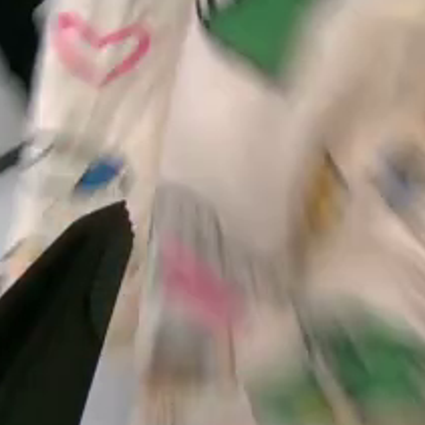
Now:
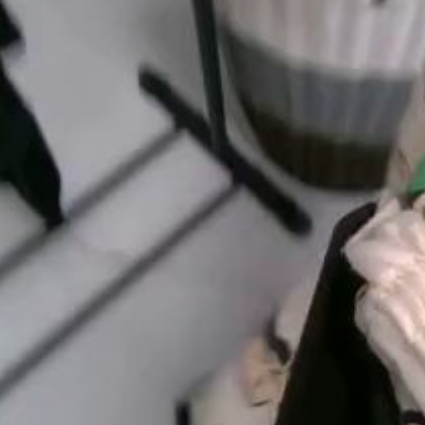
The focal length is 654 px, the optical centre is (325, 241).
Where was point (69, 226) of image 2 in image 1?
hidden
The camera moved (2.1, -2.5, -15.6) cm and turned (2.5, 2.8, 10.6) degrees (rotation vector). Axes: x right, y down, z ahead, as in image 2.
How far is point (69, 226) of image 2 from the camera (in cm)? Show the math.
Match in image 1: hidden, so can't triangulate
Depth by eye: about 101.9 cm
